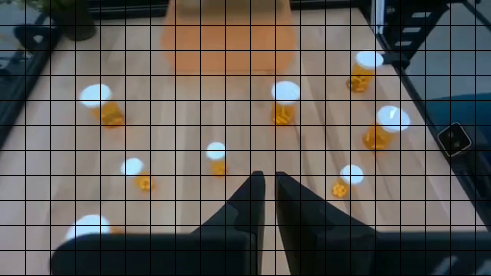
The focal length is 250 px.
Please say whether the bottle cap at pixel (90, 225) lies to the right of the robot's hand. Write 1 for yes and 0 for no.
0
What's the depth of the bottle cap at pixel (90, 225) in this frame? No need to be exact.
27cm
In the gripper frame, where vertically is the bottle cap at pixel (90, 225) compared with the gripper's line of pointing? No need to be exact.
13cm down
